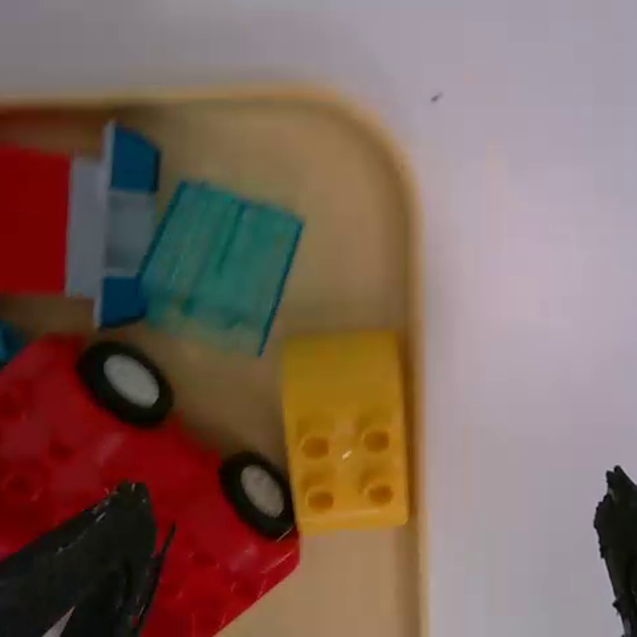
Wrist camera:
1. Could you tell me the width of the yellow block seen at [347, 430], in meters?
around 0.032 metres
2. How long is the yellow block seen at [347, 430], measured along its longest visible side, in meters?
around 0.057 metres
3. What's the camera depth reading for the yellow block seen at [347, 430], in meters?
around 0.141 metres
